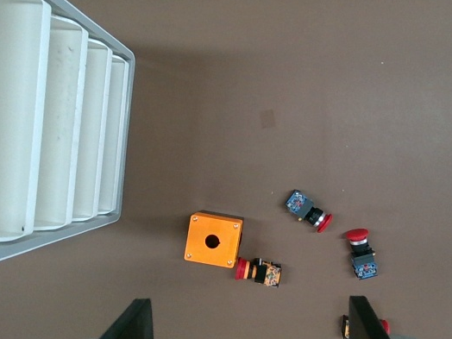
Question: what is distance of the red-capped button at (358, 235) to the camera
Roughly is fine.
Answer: Approx. 55 cm.

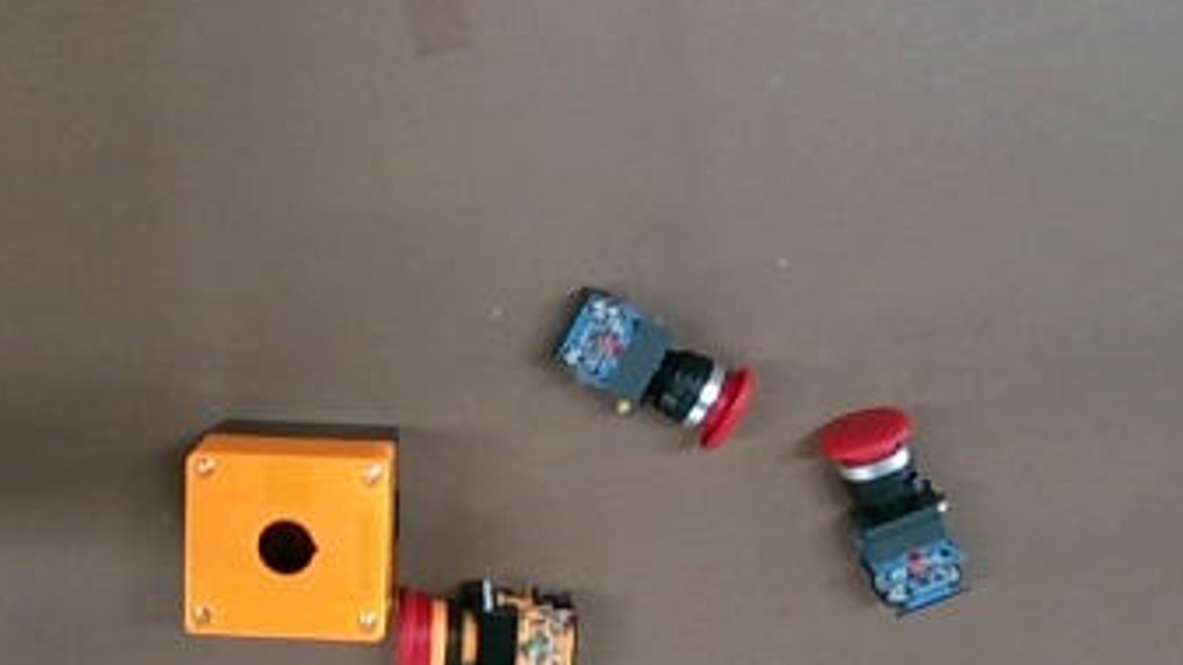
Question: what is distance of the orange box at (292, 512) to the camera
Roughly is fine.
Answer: Approx. 52 cm.

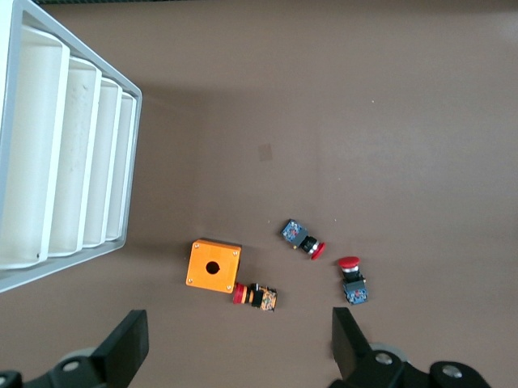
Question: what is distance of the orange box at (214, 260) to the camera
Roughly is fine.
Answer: Approx. 51 cm.

